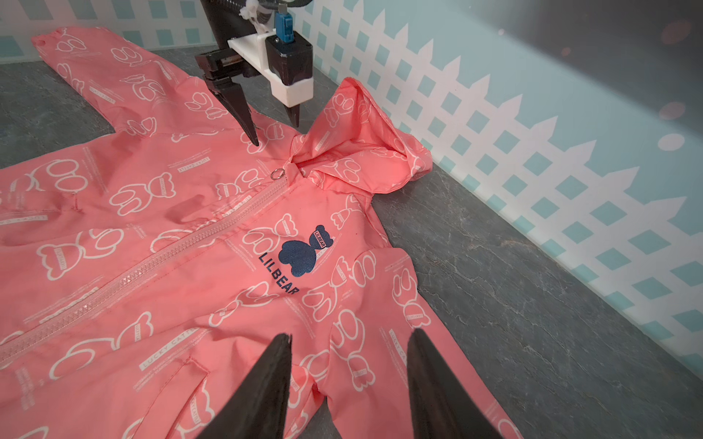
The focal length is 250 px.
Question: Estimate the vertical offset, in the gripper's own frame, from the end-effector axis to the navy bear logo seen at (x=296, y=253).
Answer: down: 3.6 inches

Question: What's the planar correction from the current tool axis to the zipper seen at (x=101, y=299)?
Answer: left: 8.9 inches, down: 3.1 inches

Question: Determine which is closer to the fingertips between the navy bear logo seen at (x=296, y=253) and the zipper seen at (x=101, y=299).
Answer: the navy bear logo

